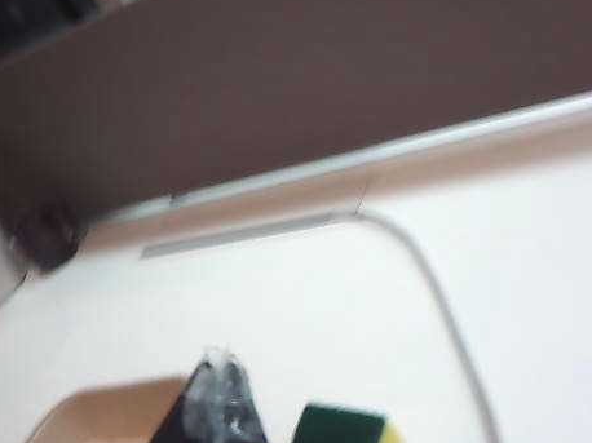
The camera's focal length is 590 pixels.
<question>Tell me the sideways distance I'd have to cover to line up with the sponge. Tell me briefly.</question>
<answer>About 4.6 centimeters right, I think.</answer>
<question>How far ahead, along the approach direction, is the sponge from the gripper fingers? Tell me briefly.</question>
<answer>Roughly 17.8 centimeters.</answer>
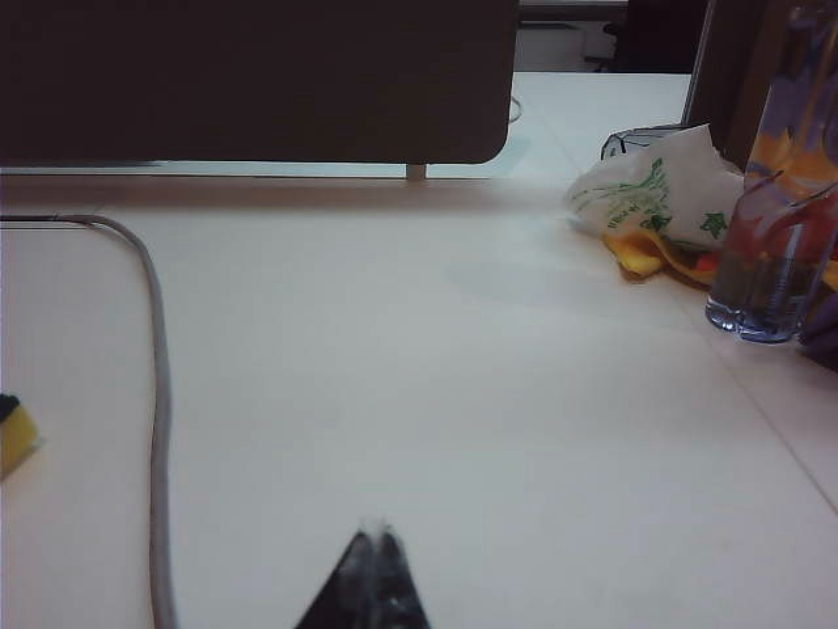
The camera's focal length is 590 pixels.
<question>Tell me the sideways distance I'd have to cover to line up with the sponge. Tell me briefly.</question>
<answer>About 19.7 centimeters left, I think.</answer>
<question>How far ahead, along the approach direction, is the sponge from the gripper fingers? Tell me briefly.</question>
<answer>Roughly 15.6 centimeters.</answer>
